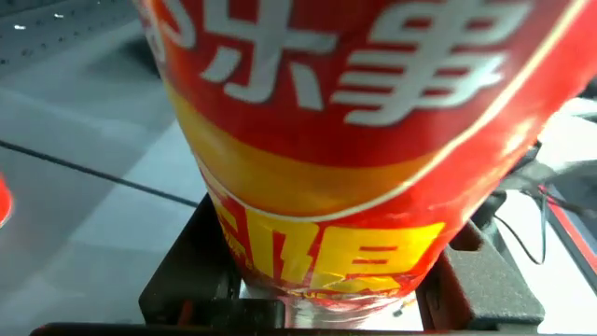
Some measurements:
> Which of pixel (169, 129) and pixel (157, 248) is at the front, depth-wise?
pixel (157, 248)
> Pixel (117, 314): less than 110 millimeters from camera? (Y/N)
N
> Check whether the distance from the camera to pixel (273, 261) exceeds 100 millimeters. (Y/N)
N
> Who's closer to the camera, pixel (73, 30) or pixel (489, 167)?
pixel (489, 167)
> Pixel (35, 74) — depth (mm)? Leave out the unit.
320
> Work out how far pixel (117, 314) is from pixel (35, 74). Answer in mm. Leave out the unit.
293
> Roughly how far is pixel (73, 30) from pixel (169, 129) in the actual scene (mm)? Leave out the unit.
204
